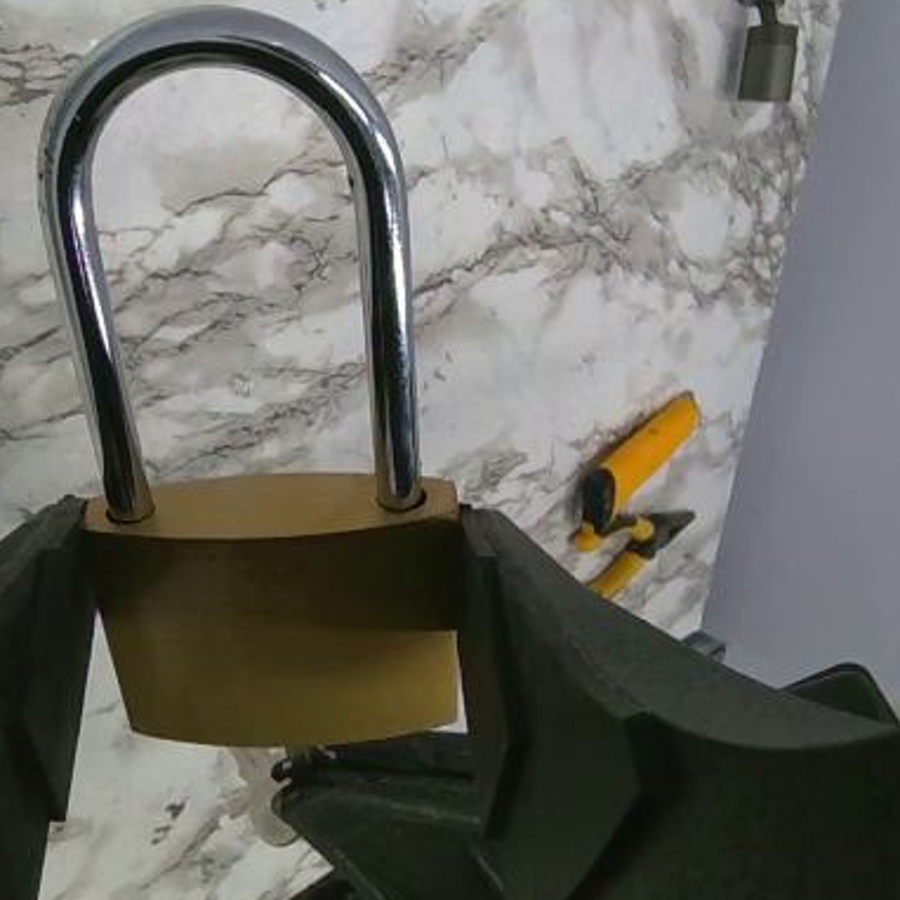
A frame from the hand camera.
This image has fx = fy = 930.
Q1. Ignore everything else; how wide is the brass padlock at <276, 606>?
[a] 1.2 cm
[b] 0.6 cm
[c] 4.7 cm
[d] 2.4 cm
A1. [c]

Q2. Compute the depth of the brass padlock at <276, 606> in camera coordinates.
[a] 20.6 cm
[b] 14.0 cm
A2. [b]

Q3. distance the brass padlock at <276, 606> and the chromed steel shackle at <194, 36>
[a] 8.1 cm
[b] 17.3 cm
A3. [a]

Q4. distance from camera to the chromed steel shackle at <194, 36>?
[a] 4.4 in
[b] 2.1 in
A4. [a]

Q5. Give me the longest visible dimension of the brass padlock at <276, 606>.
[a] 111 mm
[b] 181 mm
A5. [a]

